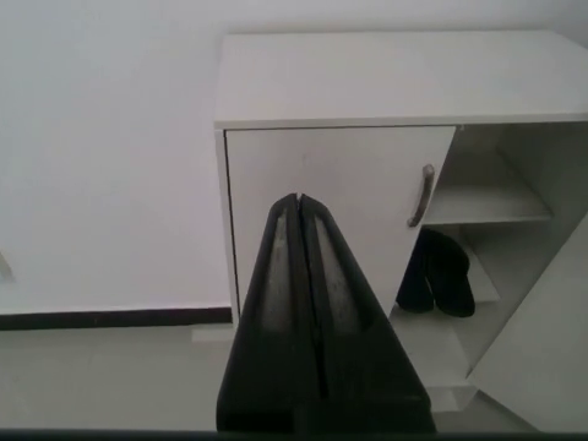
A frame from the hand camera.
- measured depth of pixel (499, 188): 752 millimeters.
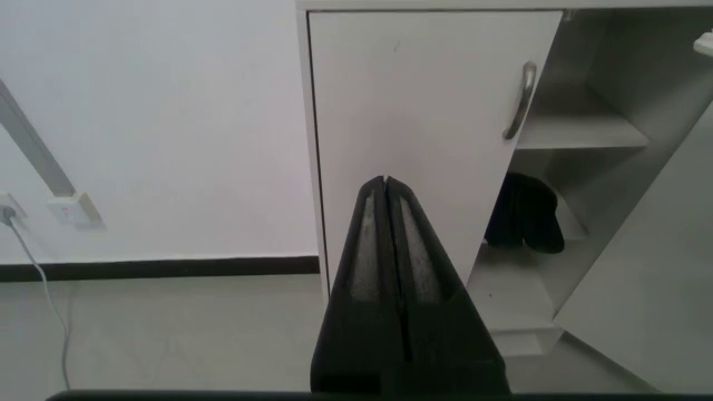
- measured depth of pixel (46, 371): 927 millimeters.
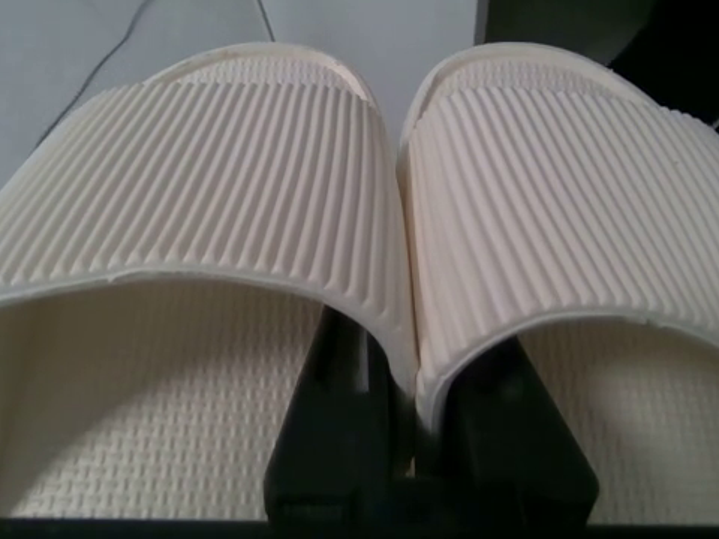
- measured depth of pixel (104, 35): 1189 millimeters.
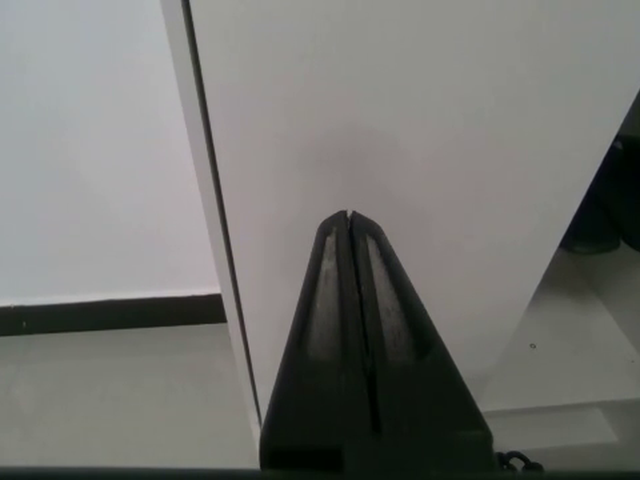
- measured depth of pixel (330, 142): 246 millimeters.
